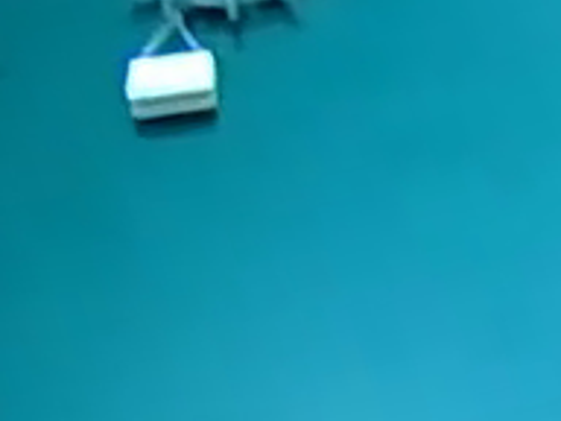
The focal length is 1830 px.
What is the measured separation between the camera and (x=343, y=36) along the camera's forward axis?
351 mm

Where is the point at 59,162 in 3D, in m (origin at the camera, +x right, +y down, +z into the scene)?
(-0.039, -0.009, 0.332)

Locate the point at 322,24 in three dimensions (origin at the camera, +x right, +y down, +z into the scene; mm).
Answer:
(8, -36, 352)

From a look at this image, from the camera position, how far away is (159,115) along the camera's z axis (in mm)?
330

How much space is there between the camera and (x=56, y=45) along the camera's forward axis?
1.161ft

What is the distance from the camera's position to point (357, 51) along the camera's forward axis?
349mm

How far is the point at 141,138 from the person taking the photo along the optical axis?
1.082 ft

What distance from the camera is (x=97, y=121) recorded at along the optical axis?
1.096 ft

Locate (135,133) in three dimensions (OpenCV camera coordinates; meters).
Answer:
(-0.026, -0.014, 0.330)

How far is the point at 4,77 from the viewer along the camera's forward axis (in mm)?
349

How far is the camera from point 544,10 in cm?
35.3

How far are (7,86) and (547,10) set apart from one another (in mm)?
104

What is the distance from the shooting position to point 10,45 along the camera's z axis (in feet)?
1.17
